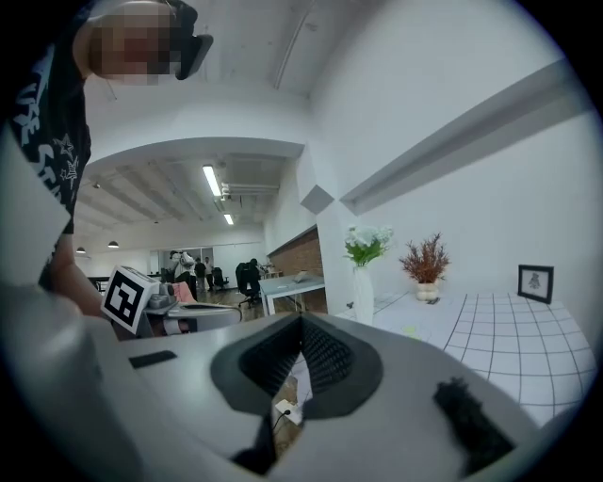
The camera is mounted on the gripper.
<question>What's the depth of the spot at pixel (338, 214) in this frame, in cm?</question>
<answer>Around 113.7cm.</answer>
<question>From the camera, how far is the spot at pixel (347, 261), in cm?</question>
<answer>Around 108.7cm.</answer>
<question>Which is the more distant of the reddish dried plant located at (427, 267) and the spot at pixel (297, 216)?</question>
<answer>The spot at pixel (297, 216).</answer>
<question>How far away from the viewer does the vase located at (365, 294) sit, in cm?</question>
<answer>Around 43.8cm.</answer>
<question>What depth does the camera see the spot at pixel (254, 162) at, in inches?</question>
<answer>Around 104.0in.</answer>
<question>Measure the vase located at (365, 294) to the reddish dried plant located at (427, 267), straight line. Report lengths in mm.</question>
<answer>Around 316mm.</answer>
